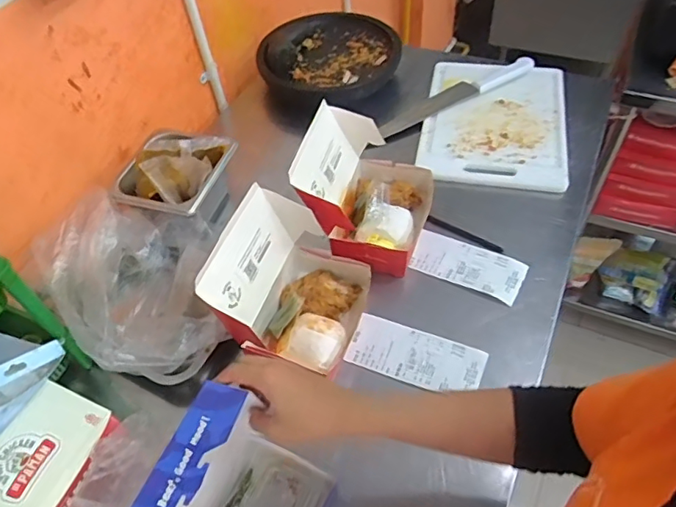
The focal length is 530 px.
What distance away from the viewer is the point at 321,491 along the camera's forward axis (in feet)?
1.853

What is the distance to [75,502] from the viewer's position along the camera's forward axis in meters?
0.544

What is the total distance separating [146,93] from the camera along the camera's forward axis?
3.115 feet

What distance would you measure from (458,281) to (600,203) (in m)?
0.713

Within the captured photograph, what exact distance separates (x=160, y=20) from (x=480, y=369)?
79.6 centimetres

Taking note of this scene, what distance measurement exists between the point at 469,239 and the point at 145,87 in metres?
0.631

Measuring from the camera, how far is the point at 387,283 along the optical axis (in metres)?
0.772

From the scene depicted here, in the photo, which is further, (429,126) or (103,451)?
(429,126)

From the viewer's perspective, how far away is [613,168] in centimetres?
121.6

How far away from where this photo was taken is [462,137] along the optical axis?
0.946 metres

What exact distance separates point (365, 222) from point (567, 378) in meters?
1.251

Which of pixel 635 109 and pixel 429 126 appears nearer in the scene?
pixel 429 126

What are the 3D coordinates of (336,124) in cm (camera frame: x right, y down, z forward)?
(-0.2, -19.8, 80.7)

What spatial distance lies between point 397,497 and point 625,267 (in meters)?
1.237

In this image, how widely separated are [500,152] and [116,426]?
2.391 feet

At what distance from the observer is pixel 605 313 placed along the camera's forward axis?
5.319 feet

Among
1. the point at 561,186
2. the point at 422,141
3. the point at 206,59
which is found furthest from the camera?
the point at 206,59

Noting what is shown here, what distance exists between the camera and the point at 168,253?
77.3 centimetres

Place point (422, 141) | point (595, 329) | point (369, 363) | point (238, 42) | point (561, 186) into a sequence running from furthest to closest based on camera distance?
point (595, 329) → point (238, 42) → point (422, 141) → point (561, 186) → point (369, 363)

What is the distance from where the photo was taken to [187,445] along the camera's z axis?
469 millimetres

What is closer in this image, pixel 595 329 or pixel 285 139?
pixel 285 139

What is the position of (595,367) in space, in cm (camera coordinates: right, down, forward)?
(82.5, 36.6, 171.2)

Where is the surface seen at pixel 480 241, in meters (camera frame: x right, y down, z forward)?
(0.217, -0.019, 0.812)
